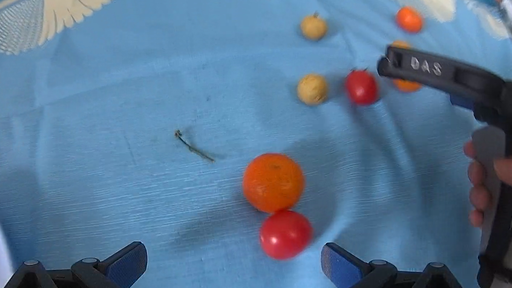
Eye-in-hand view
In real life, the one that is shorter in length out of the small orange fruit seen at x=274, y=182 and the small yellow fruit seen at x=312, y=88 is the small yellow fruit.
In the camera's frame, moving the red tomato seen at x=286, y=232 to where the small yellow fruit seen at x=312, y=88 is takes 3.0 centimeters right, 9.8 centimeters up and 4.6 centimeters forward.
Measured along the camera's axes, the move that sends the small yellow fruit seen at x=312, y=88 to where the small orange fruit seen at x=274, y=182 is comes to 3.6 centimeters left, 7.1 centimeters down and 4.0 centimeters back.
